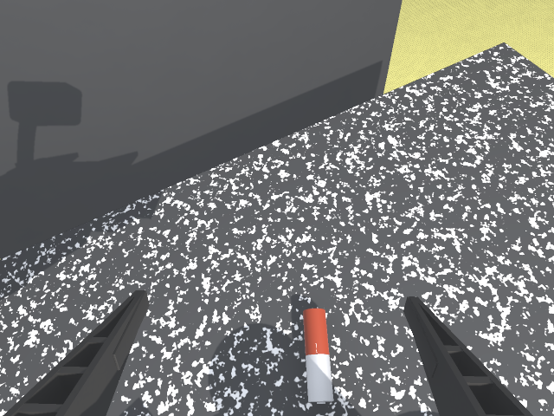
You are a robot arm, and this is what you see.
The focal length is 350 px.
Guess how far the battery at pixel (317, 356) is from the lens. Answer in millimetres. 257 millimetres
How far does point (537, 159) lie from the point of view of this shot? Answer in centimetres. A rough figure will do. 34 centimetres
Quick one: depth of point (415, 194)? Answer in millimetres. 335 millimetres
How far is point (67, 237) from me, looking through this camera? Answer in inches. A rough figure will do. 14 inches
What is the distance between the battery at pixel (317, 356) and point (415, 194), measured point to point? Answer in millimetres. 179 millimetres
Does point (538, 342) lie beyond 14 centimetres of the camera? Yes
